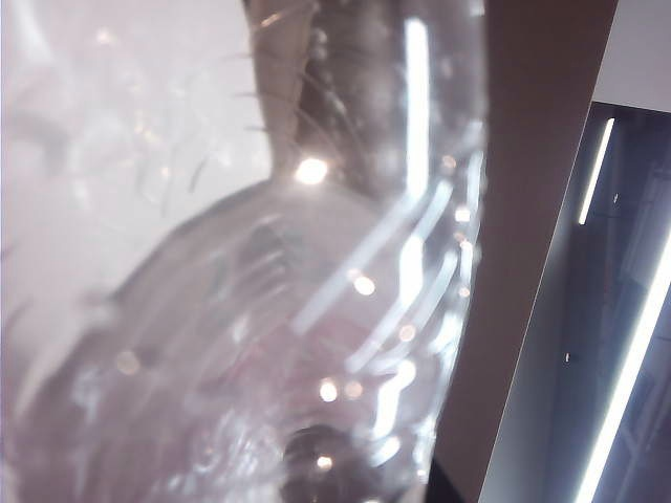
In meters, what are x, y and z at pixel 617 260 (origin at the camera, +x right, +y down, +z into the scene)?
(2.058, 0.078, 3.582)

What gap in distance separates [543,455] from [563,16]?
4.312 m

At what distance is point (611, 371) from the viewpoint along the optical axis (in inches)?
143.01

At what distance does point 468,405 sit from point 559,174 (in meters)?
0.266

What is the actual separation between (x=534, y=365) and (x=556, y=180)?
3.799 meters

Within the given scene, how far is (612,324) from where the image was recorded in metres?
3.605

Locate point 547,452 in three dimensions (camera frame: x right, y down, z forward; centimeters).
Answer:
(172.1, 168.8, 399.8)

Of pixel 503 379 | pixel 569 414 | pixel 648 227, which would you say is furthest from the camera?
pixel 569 414

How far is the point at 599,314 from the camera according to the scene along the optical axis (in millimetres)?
3687

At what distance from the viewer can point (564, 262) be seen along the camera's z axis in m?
3.681

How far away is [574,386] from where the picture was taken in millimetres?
3846

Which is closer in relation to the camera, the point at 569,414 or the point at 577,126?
the point at 577,126

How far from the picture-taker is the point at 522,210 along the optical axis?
0.483m

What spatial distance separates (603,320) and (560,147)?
372.3 centimetres

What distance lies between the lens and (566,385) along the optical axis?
12.727 feet

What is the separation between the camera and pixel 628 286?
3.493 meters

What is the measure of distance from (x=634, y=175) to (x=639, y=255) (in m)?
0.572

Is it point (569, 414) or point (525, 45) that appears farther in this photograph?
point (569, 414)

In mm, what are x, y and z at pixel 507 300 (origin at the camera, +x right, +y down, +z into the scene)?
(175, 53, 503)

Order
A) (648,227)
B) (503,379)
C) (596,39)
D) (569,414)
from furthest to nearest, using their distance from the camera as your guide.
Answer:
1. (569,414)
2. (648,227)
3. (503,379)
4. (596,39)

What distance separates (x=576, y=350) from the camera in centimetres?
381.1

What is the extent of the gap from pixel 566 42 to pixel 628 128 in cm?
350.2
